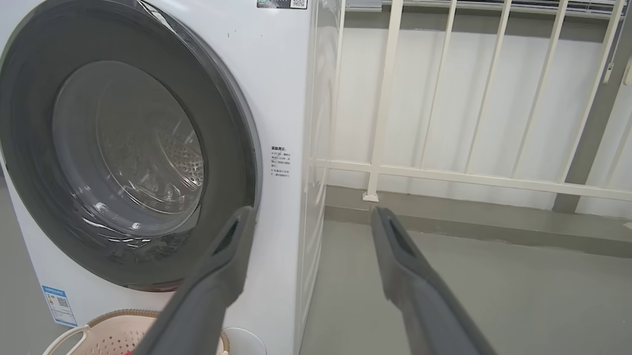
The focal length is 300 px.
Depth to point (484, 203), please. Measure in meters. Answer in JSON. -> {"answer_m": 1.471}
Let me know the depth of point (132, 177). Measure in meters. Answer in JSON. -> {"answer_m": 0.551}
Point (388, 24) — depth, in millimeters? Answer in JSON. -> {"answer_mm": 1183}
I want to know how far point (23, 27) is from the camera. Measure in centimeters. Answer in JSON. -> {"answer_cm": 40.7}
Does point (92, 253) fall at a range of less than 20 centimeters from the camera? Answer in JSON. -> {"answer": false}
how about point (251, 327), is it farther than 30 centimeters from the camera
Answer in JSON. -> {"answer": true}
